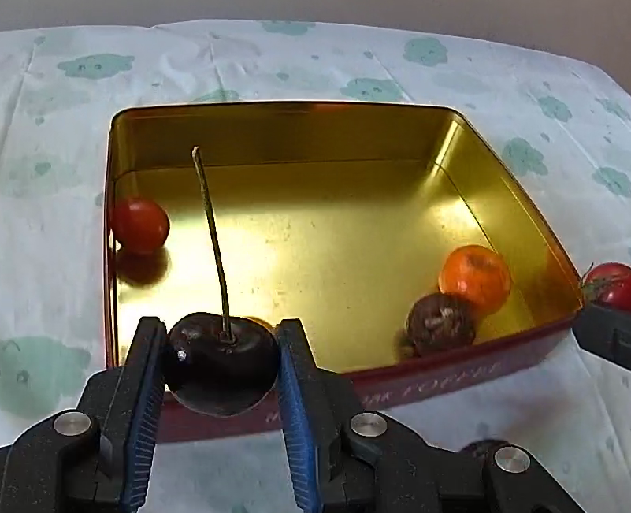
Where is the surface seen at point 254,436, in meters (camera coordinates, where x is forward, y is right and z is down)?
(0.203, -0.024, 0.080)

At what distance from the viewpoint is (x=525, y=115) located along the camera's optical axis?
17.94 inches

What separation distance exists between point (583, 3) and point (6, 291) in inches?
36.67

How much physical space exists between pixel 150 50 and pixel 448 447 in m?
0.39

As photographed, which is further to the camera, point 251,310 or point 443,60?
point 443,60

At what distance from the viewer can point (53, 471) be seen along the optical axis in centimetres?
6.2

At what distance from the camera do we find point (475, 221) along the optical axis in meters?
0.33

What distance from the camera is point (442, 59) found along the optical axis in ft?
1.62

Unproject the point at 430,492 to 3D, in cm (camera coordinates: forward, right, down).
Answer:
(6.8, 1.9, 3.7)

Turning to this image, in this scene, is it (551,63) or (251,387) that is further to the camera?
(551,63)

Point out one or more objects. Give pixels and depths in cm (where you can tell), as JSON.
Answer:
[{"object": "tin", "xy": [515, 177]}, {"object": "dark cherry", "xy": [220, 372], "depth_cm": 10.4}]

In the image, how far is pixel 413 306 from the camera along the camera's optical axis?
24.5cm

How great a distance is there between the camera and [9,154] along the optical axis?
275 mm

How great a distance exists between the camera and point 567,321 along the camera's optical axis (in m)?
0.22

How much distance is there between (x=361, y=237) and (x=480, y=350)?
0.12 m

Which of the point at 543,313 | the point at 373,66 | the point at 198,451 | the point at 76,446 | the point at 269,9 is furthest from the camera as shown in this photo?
the point at 269,9

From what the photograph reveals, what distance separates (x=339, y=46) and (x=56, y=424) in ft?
1.52

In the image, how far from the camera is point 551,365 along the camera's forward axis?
26.0 centimetres
